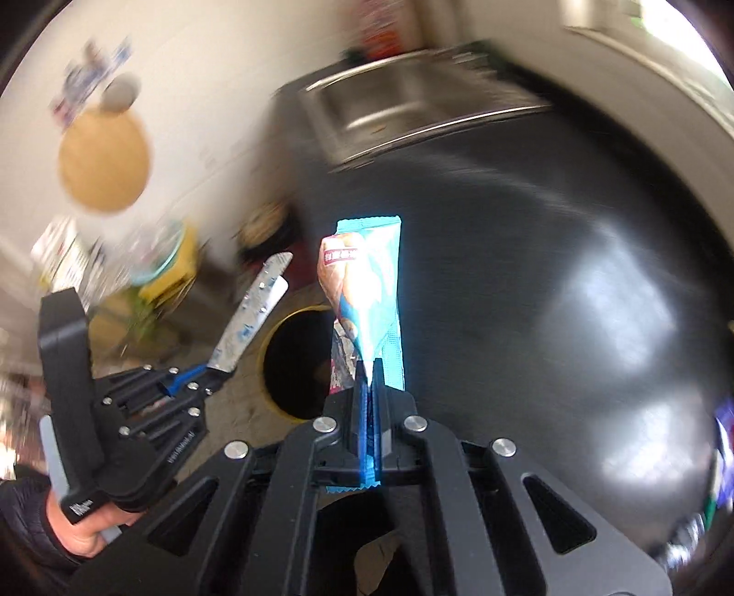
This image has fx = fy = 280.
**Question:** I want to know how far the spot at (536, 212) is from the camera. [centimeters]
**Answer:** Roughly 26.5 cm

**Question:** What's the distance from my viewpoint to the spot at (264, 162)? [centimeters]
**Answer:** Roughly 99.3 cm

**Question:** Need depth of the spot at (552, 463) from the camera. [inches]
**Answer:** Roughly 6.4 in

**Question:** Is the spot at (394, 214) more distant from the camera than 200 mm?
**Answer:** Yep

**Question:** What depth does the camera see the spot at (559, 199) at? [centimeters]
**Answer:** Roughly 26.4 cm

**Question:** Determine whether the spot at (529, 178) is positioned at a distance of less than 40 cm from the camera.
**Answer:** Yep

